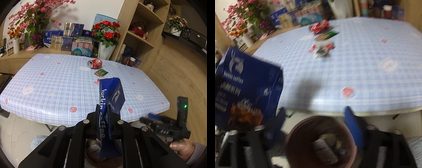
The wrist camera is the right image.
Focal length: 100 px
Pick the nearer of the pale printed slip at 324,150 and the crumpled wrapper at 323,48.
crumpled wrapper
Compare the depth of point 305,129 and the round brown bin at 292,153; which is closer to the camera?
round brown bin at 292,153
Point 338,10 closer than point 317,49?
No
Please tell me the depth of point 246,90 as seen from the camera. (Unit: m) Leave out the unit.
0.139
